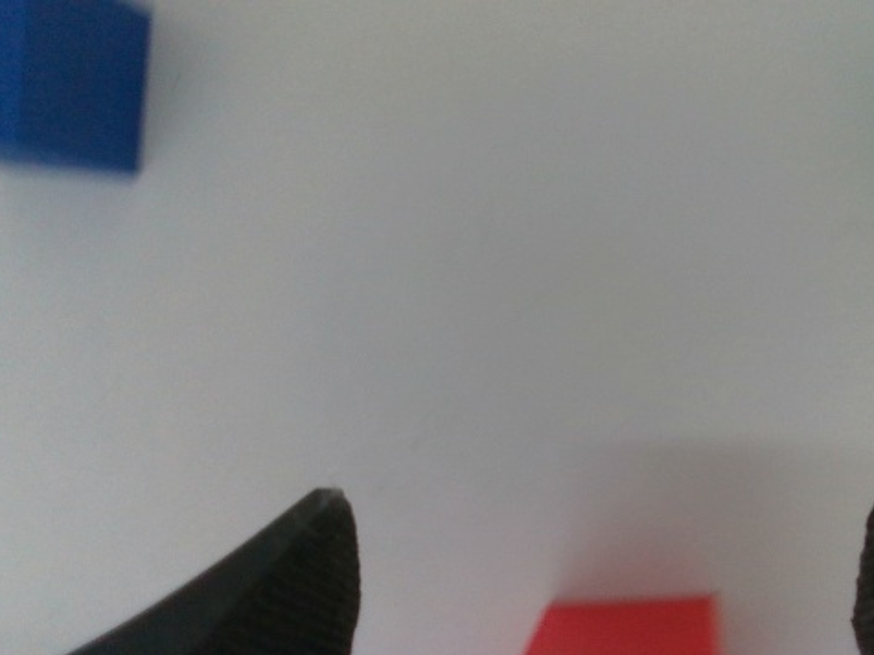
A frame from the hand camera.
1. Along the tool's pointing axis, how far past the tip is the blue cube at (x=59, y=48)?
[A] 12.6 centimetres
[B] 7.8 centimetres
A
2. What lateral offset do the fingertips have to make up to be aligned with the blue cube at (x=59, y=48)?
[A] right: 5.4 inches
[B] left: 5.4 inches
B
